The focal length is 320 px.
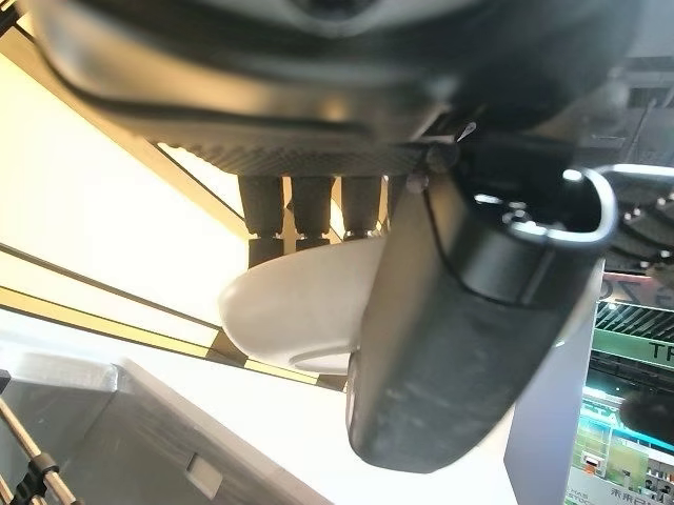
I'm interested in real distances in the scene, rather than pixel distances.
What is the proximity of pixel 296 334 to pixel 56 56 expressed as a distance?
76 mm

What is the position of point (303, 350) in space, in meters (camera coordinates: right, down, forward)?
(-0.014, 0.026, 0.097)

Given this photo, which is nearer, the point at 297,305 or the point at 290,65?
the point at 290,65

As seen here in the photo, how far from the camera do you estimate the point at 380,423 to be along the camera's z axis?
77mm

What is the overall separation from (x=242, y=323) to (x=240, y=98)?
0.230 feet

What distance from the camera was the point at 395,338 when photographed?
67 mm

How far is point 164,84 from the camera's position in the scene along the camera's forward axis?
0.05 meters

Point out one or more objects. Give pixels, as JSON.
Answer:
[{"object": "plate", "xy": [306, 317]}]

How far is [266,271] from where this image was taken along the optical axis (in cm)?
9.7

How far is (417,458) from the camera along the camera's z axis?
0.269 feet

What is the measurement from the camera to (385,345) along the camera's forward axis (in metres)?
0.07

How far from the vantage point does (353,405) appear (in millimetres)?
87

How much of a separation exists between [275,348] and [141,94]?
73 mm

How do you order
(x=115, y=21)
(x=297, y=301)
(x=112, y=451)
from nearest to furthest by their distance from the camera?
1. (x=115, y=21)
2. (x=297, y=301)
3. (x=112, y=451)

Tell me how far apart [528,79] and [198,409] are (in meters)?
0.41

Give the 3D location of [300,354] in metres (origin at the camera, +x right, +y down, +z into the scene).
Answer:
(-0.015, 0.027, 0.098)

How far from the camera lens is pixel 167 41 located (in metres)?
0.04

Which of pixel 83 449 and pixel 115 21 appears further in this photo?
pixel 83 449
